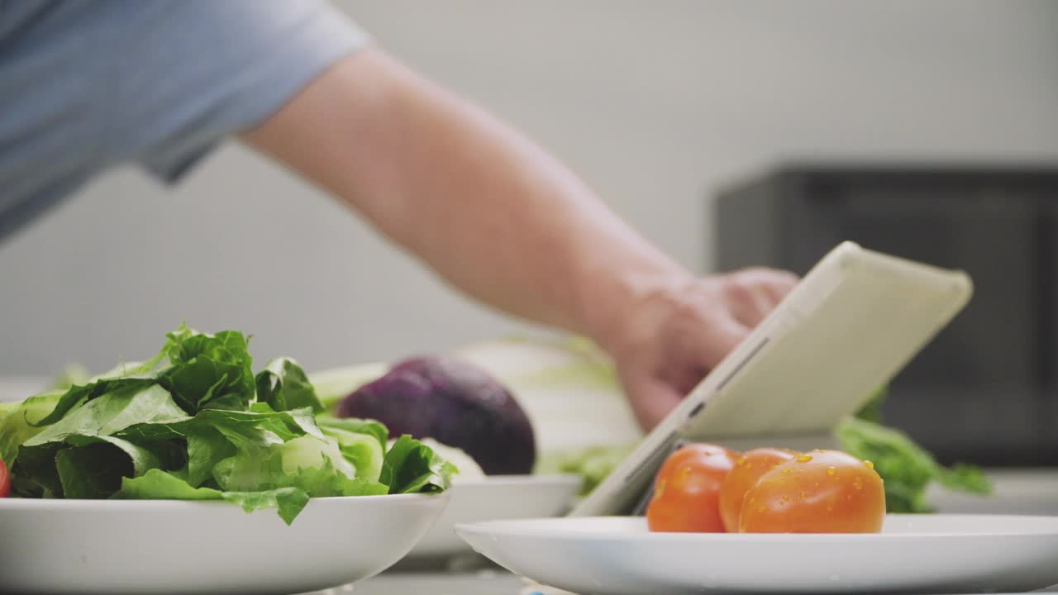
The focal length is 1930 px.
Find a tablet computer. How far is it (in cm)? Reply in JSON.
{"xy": [802, 365], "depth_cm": 97.6}
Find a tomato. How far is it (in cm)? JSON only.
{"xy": [816, 497], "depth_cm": 74.6}
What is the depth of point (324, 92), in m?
1.38
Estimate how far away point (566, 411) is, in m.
1.22
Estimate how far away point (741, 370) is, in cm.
92.5
